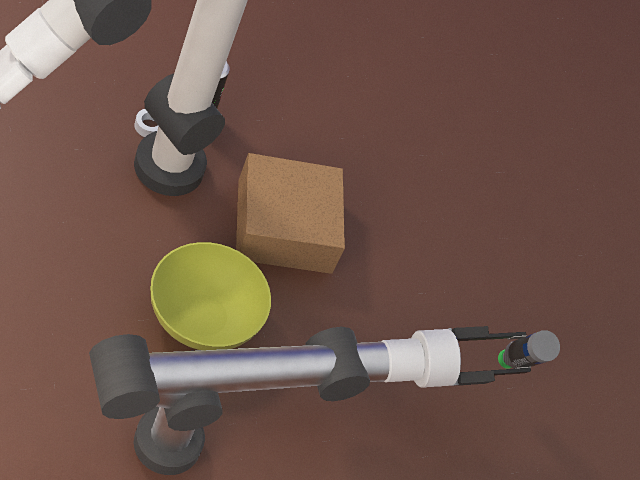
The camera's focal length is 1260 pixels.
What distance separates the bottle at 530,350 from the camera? 6.0 feet.
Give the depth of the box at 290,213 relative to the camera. 6.6 feet.
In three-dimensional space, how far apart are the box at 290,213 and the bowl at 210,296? 0.6 feet.
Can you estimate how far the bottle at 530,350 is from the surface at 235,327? 1.5 feet.
